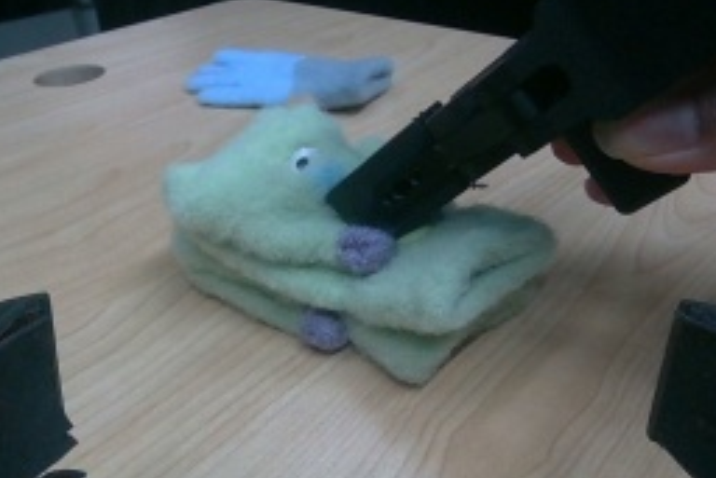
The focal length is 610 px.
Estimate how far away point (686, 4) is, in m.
0.108
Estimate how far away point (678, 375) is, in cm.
8.5
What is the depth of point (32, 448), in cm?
8.1
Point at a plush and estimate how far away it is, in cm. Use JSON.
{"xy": [345, 286], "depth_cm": 17.7}
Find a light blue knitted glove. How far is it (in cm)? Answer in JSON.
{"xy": [253, 79], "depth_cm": 37.4}
